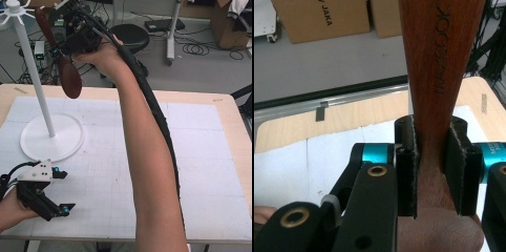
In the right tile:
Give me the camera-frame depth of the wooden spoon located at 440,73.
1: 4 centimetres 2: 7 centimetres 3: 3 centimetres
2
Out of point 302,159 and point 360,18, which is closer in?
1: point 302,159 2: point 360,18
1
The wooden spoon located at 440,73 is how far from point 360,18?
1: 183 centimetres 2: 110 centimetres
1
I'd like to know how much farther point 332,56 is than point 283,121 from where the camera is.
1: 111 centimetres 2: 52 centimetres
1
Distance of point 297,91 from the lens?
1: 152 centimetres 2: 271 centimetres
1
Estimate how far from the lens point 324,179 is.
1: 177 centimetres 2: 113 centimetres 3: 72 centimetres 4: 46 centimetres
4
